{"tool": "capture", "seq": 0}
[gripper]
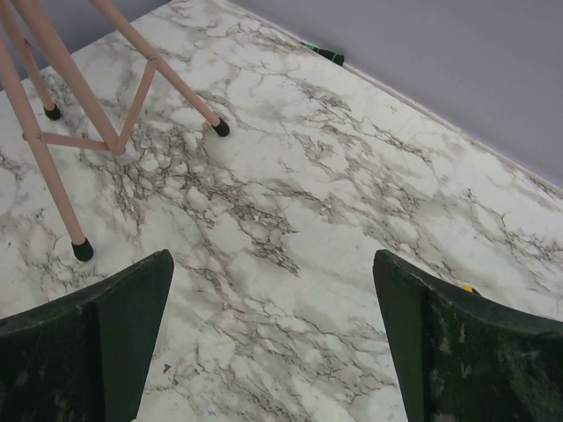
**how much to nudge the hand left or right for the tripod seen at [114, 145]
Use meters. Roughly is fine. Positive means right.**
-0.21

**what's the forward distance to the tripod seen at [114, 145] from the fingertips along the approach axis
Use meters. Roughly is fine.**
0.27

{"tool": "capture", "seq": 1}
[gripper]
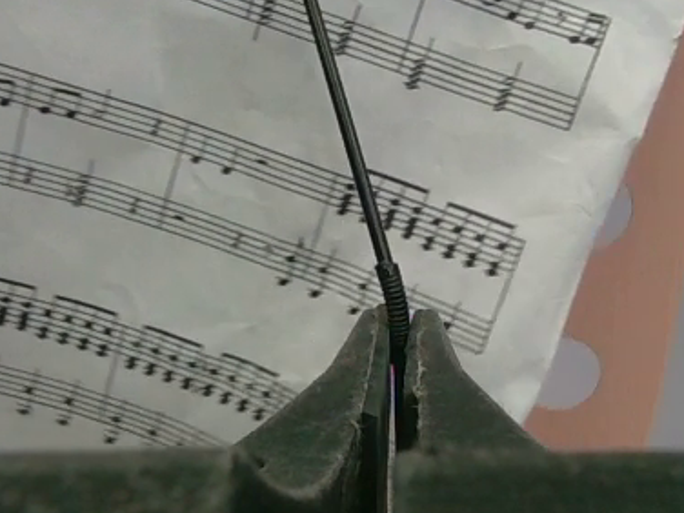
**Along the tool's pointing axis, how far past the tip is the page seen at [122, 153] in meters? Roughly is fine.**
0.03

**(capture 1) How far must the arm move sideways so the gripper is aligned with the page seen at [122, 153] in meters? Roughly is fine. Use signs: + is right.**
-0.06

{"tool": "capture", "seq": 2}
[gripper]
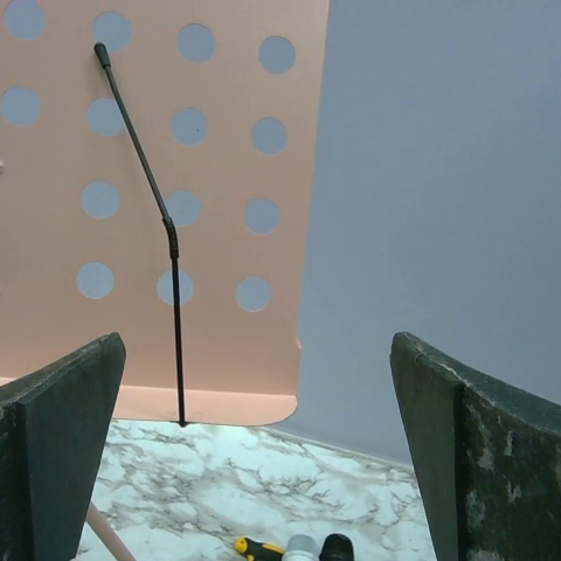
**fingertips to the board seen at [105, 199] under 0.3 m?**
yep

